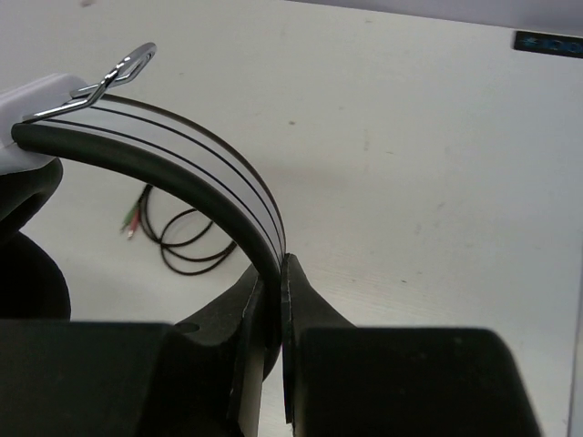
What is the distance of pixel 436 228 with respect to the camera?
44.7 centimetres

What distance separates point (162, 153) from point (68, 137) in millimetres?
21

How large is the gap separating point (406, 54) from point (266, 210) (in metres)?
0.505

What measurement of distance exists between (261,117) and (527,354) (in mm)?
452

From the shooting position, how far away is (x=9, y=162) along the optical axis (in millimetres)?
85

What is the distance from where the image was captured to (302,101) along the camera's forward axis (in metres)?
0.524

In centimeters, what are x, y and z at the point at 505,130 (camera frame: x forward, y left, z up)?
(46.9, -28.3, 12.4)

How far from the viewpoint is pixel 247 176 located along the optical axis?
0.380ft

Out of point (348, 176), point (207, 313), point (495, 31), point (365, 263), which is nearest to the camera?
point (207, 313)

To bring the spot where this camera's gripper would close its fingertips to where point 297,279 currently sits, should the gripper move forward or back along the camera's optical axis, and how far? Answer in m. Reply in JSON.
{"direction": "back", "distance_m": 0.037}

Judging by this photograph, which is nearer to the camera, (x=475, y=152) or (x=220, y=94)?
(x=475, y=152)

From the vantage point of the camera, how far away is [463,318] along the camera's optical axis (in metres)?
0.413

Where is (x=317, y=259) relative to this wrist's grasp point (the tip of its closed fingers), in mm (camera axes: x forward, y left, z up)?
(307, -39, -29)

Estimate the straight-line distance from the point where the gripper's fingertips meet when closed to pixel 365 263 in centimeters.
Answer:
31.5

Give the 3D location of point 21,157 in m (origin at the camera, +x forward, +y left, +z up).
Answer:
(0.086, 0.066, 0.016)

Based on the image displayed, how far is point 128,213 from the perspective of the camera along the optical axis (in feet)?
1.683

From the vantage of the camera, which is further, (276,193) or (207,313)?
(276,193)

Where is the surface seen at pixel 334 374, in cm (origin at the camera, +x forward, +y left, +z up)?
(3.2, -0.4, -1.4)

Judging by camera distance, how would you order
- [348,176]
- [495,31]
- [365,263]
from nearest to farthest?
[365,263] → [348,176] → [495,31]

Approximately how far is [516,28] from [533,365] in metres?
0.460

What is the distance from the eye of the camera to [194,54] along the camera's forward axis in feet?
1.895

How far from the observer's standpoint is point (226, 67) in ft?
1.841

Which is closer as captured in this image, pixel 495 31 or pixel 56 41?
pixel 495 31

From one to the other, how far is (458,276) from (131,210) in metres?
0.448

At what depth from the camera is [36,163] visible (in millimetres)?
89

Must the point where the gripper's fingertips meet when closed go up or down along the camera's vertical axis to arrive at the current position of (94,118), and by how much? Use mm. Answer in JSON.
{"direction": "up", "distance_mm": 44}

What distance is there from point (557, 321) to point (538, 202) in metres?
0.143
